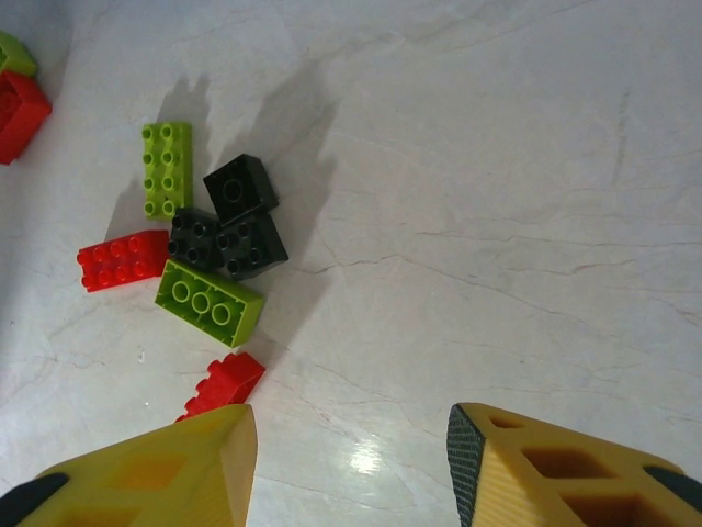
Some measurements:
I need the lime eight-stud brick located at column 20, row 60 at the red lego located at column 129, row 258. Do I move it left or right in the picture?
Right.
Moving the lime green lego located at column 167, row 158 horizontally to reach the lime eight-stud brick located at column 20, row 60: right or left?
Left.
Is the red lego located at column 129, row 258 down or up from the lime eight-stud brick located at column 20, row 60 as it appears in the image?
Down.
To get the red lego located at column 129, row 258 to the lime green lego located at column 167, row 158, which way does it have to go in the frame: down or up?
Up.
